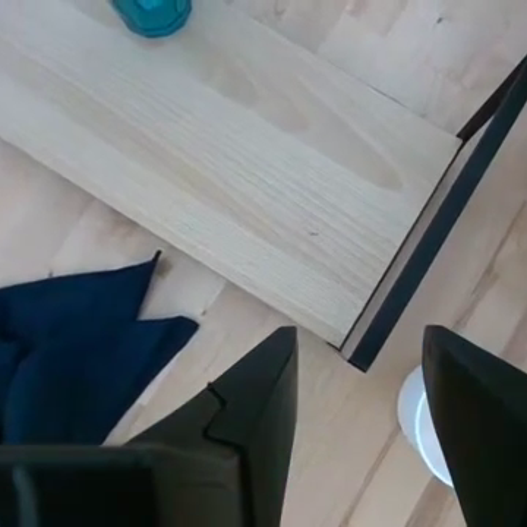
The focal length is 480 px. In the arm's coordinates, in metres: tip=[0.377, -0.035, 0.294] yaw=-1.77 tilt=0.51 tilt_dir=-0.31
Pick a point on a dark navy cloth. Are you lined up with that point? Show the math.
Dark navy cloth: pixel (9, 359)
Going straight down, the gripper lands at: (311, 346)
Gap right in the picture ≈ -0.239 m
Gap up in the picture ≈ -0.012 m
Picture right, in the arm's axes = (cos(yaw), sin(yaw)) = (cos(-1.77), sin(-1.77)) = (-0.198, -0.980)
Picture up, in the arm's axes = (-sin(yaw), cos(yaw)) = (0.980, -0.198)
Move = gap right × picture right + gap up × picture up = -0.239 × (-0.198, -0.980) + (-0.012) × (0.980, -0.198) = (0.036, 0.237) m
Goal = tip + move = (0.377, -0.035) + (0.036, 0.237) = (0.413, 0.202) m
Distance to move = √(0.036² + 0.237²) = 0.240 m
Lined up (within 0.02 m)? 0.240 ≥ 0.02, so no
